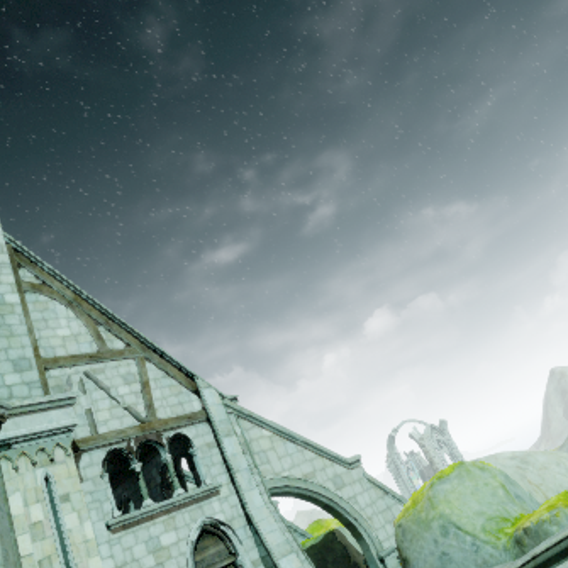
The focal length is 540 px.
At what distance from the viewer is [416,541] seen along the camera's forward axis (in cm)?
1252

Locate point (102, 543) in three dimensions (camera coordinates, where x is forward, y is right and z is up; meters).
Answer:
(12.68, -4.30, -6.06)

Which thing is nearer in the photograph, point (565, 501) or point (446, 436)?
point (565, 501)

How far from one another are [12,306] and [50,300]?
1.55 meters

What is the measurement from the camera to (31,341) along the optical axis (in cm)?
1415

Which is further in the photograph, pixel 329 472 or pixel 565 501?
pixel 329 472

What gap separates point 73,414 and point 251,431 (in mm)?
6191

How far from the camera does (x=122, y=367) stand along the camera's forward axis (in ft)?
51.5

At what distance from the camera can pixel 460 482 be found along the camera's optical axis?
1287cm

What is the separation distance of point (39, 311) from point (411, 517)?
434 inches

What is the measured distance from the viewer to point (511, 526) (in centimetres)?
1195

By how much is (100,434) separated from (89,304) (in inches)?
160

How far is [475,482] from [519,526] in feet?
4.72

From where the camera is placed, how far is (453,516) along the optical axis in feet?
40.4

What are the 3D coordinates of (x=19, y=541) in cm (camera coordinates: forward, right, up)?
(1074, -535, -517)

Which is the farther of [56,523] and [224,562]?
[224,562]

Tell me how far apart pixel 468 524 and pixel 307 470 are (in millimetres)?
6541

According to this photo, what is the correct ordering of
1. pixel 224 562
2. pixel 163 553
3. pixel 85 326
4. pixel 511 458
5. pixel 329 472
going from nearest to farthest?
pixel 163 553 → pixel 224 562 → pixel 85 326 → pixel 329 472 → pixel 511 458

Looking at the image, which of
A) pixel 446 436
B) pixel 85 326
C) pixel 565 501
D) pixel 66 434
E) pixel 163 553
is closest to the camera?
pixel 565 501

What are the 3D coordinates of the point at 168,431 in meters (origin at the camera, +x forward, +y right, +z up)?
(15.46, -3.36, -4.20)

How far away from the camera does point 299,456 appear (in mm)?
17833

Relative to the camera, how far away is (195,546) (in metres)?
14.2

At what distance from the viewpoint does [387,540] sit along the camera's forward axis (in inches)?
715
